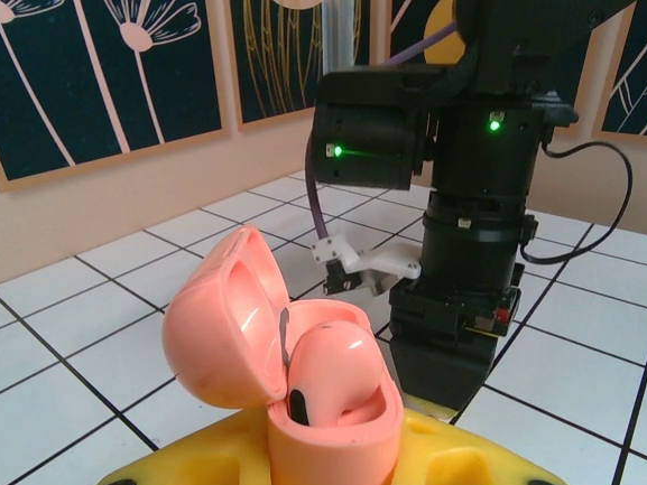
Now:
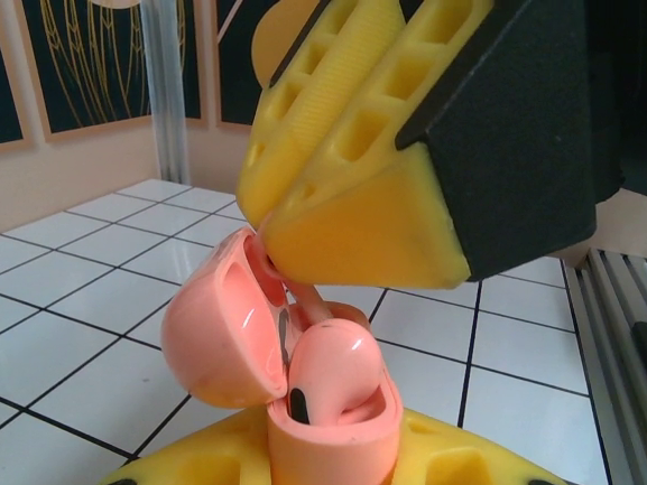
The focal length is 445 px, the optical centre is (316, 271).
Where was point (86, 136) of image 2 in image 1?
[269, 125]
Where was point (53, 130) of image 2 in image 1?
[244, 121]
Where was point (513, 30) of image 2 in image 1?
moved
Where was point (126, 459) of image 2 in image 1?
hidden
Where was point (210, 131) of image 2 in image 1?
hidden
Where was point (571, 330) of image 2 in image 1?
out of view
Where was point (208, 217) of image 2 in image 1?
[370, 201]
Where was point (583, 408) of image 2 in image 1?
out of view
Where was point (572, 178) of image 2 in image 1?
moved
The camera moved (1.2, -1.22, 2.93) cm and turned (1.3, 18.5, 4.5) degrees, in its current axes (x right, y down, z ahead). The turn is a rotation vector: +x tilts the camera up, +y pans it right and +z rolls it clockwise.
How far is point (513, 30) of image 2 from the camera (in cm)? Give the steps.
Match in image 1: it moved, so can't triangulate
Depth ≈ 6.3 cm
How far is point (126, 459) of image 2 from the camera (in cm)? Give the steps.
Match in image 1: hidden, so can't triangulate
Depth ≈ 29.0 cm
